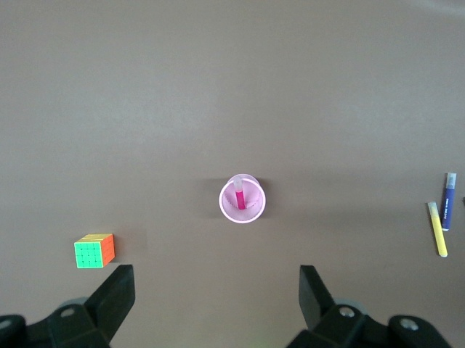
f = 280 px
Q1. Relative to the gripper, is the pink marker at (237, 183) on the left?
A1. no

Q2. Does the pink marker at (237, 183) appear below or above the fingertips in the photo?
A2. above

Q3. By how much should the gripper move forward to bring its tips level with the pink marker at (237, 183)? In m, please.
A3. 0.370m

